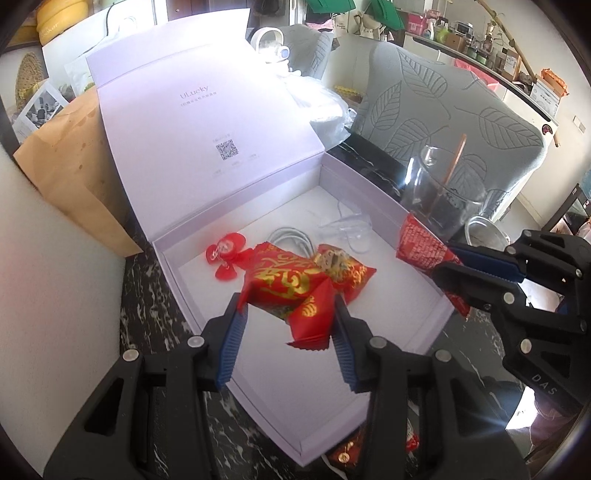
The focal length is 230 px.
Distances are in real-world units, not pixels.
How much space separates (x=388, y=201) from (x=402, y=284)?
9.2 centimetres

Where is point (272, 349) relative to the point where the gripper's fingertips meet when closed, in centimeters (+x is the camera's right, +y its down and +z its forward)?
(-1.3, 6.7, 5.7)

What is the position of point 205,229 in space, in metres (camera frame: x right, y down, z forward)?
(-0.085, -0.008, 0.223)

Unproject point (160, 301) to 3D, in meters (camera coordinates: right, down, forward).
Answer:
(-0.138, 0.069, 0.211)

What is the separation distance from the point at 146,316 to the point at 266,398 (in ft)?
0.491

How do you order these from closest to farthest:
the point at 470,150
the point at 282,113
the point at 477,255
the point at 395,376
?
1. the point at 395,376
2. the point at 477,255
3. the point at 282,113
4. the point at 470,150

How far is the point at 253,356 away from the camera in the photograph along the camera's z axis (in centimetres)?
18.3

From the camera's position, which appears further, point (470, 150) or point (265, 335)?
point (470, 150)

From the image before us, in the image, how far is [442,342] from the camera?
18.4 cm

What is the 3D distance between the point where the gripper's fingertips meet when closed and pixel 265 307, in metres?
0.032

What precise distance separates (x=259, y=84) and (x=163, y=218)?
19.9 centimetres

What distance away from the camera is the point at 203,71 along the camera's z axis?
0.695ft

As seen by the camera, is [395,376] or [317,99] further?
[317,99]

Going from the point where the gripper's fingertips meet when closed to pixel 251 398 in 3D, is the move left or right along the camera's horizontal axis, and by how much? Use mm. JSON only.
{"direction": "left", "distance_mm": 30}

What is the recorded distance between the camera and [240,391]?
12.9cm

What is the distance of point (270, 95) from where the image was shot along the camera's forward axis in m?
0.240

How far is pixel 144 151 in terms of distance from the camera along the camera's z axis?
185 millimetres

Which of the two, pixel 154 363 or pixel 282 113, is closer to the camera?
pixel 154 363

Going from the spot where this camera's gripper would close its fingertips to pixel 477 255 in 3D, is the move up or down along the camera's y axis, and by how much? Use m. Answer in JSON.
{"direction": "up", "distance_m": 0.024}

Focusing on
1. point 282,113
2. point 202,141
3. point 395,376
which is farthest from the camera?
point 282,113

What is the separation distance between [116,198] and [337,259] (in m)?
0.276

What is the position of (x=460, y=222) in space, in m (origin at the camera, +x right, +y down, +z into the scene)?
(0.173, -0.015, 0.179)

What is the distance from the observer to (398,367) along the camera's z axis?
0.060 meters

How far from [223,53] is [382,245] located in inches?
12.93

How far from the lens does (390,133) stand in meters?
0.440

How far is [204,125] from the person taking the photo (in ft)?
0.686

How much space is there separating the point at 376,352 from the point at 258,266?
6.9cm
